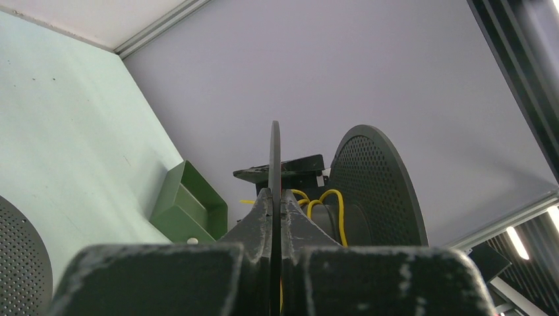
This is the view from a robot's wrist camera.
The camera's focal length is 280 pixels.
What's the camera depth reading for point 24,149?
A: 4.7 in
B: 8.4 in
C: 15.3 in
C: 15.3 in
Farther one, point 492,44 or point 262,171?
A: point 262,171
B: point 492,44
B: point 492,44
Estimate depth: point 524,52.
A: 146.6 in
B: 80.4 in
B: 80.4 in
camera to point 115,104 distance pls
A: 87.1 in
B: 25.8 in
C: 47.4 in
B: 25.8 in
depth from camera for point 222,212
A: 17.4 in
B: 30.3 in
B: 30.3 in
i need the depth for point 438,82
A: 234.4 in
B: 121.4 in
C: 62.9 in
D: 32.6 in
D: 32.6 in
